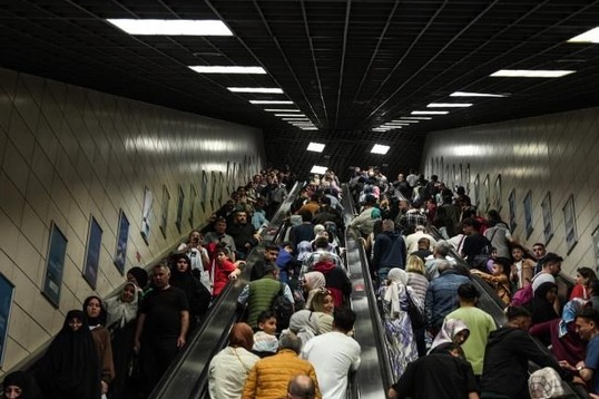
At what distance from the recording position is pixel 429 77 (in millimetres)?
10268

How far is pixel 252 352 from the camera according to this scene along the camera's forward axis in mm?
6079

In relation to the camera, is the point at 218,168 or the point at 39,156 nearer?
the point at 39,156

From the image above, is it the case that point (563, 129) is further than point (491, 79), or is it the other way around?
point (563, 129)

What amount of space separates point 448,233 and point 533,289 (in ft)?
23.5

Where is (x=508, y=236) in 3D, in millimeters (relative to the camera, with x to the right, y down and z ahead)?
(3590, 642, 12943)

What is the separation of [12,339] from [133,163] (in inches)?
196

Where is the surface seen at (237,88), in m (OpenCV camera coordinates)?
(-0.95, -1.70, 11.75)

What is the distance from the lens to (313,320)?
21.7 ft

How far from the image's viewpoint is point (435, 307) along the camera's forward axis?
7.35 meters

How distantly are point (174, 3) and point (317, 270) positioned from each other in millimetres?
3733

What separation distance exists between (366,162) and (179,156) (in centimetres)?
1777

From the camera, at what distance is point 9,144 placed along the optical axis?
823cm

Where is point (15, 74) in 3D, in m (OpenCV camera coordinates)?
(-3.16, -1.39, 8.54)

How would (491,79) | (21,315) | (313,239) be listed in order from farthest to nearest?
(313,239) > (491,79) > (21,315)

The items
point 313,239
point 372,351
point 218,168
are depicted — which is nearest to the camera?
point 372,351

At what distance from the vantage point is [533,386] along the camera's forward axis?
473 centimetres

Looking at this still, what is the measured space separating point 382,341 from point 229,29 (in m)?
3.21

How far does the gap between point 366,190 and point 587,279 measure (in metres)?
13.0

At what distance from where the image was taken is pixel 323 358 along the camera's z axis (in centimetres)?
539

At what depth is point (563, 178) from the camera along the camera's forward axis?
13.3 m

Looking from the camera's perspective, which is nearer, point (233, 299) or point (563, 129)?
point (233, 299)

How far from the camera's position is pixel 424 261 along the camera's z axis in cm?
992
